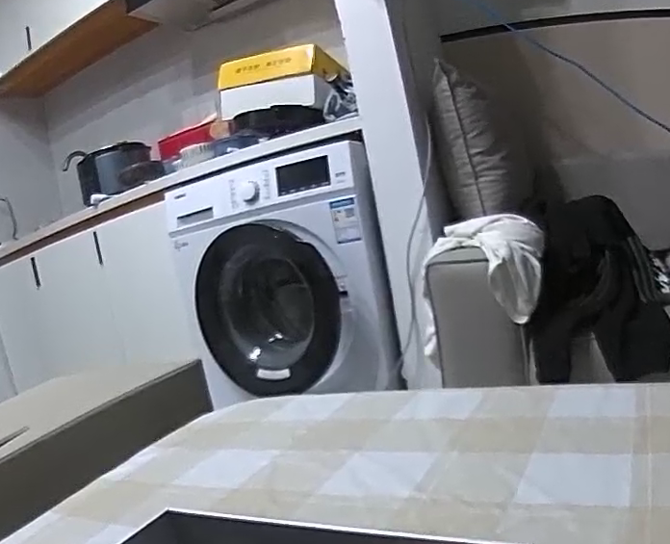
the spot at pixel (193, 90) depth value: 2.25 metres
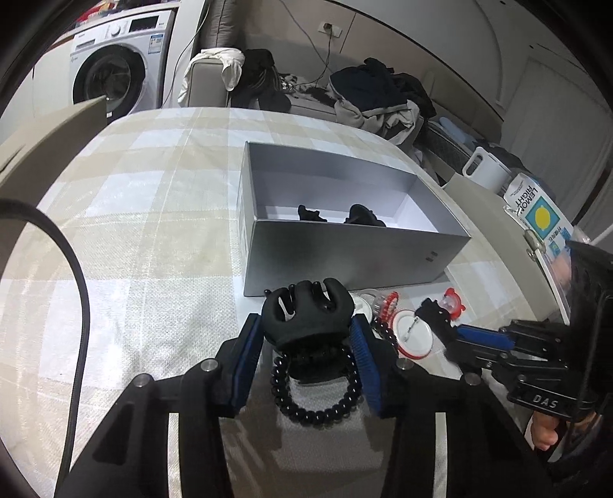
the spot at pixel (497, 217) depth value: 0.33 metres
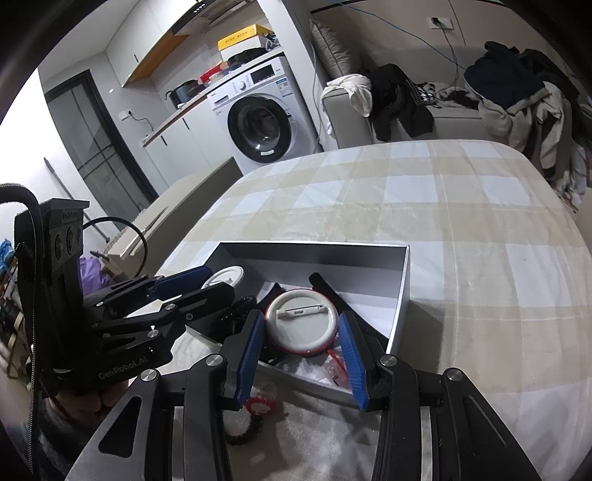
the spot at pixel (405, 402) depth value: 0.05 metres
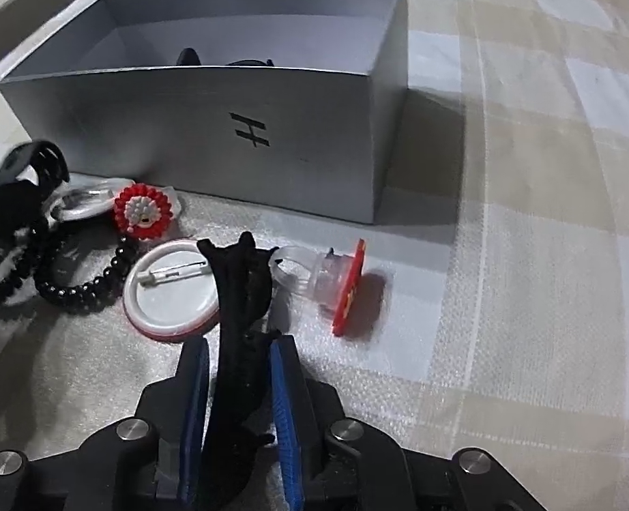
the spot at pixel (535, 474) depth value: 0.10 metres
